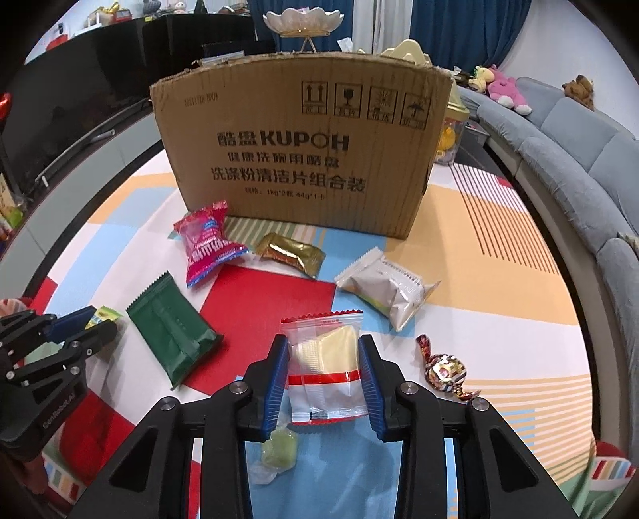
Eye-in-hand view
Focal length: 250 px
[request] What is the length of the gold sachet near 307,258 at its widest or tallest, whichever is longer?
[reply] Roughly 5.4 cm.
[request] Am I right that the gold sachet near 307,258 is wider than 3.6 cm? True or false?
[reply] False.
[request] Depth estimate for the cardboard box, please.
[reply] I'd estimate 15.3 cm.
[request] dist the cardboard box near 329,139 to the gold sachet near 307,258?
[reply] Approximately 9.2 cm.
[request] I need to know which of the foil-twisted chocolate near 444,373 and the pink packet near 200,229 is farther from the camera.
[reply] The pink packet.
